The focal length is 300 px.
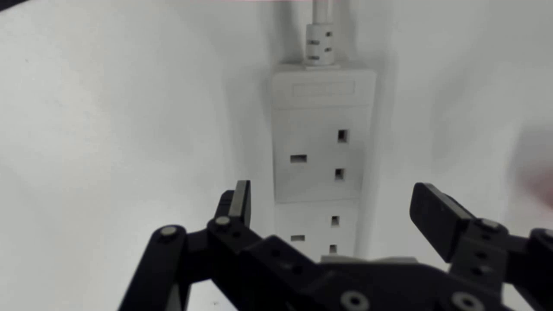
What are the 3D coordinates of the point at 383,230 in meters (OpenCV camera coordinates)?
(0.080, 0.054, 0.212)

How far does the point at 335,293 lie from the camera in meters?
0.072

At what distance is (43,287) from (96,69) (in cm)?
18.2

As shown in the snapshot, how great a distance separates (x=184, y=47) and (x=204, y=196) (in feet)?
0.303

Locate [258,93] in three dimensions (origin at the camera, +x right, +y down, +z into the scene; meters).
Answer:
(-0.008, -0.034, 0.163)

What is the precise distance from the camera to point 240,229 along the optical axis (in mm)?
109

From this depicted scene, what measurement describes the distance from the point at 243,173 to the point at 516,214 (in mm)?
195

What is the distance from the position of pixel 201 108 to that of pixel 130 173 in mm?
64

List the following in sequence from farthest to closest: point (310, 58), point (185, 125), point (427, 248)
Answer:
point (427, 248), point (185, 125), point (310, 58)

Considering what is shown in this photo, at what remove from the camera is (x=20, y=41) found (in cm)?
14.7

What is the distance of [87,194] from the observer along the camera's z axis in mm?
189

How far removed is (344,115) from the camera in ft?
0.472

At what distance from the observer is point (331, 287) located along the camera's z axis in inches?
2.90

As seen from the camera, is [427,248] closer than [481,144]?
No

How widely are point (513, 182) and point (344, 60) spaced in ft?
0.477

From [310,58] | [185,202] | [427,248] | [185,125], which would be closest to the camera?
[310,58]

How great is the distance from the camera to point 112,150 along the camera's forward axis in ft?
0.575

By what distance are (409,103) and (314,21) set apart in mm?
75

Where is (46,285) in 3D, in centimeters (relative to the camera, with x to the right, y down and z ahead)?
(-17.2, 9.9, 22.6)

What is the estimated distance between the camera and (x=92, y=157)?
177mm

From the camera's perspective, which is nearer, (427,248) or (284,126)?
(284,126)

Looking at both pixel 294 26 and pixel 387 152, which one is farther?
pixel 387 152

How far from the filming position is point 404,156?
0.185 meters
